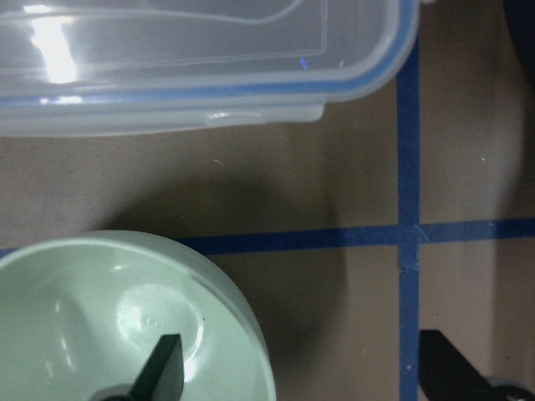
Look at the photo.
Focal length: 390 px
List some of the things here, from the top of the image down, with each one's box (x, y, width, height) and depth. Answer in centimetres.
- clear plastic container: [0, 0, 419, 135], 17.8 cm
- light green bowl: [0, 231, 276, 170], 20.3 cm

